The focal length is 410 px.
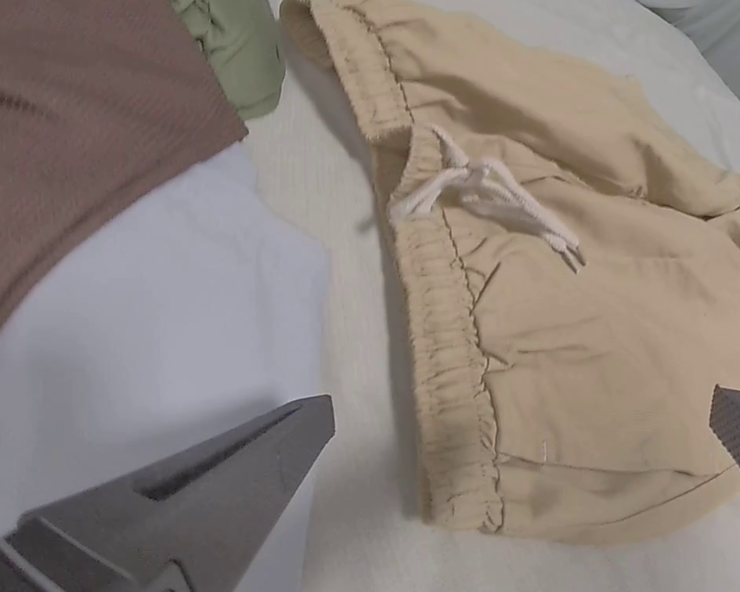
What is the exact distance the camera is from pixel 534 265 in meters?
0.194

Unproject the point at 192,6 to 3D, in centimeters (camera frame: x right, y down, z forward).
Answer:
(-10.1, -13.5, 17.5)

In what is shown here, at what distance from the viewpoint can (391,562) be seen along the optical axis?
134mm

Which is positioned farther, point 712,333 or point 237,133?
point 712,333

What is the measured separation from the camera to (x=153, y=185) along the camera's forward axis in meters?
0.131

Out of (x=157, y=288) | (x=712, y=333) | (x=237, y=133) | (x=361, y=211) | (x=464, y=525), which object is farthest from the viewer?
(x=712, y=333)

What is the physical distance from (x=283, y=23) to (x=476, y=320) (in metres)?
0.216

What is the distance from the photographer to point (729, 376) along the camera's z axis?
0.212 metres

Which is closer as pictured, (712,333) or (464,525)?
(464,525)

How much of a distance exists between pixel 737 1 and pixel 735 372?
167.1 centimetres

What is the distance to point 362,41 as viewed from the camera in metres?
0.199

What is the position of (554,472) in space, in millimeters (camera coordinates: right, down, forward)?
(68, 74, 149)

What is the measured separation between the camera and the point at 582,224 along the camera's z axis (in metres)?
0.226

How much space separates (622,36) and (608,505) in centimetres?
78.6

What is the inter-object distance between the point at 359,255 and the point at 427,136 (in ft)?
0.216

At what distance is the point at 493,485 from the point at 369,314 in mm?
84

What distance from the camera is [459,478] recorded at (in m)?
0.141

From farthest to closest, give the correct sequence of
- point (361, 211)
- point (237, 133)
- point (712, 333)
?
point (712, 333) > point (361, 211) > point (237, 133)

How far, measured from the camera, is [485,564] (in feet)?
0.454

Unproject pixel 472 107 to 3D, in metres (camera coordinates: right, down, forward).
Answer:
(0.053, -0.104, 0.205)

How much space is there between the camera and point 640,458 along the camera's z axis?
0.531 feet

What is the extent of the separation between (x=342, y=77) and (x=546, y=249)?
5.71 inches
